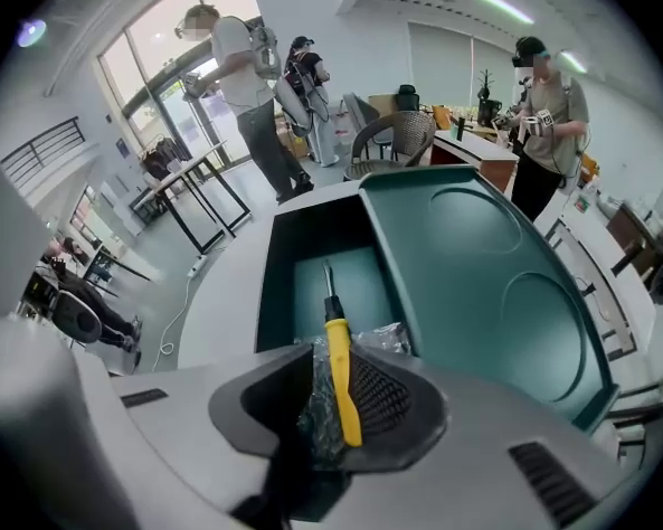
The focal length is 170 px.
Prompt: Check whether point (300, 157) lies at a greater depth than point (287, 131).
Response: Yes.

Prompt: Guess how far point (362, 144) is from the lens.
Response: 991 mm.

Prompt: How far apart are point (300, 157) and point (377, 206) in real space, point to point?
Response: 3075 mm.

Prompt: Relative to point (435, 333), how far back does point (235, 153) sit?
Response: 2985 mm.

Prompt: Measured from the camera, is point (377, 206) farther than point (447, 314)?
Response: Yes.

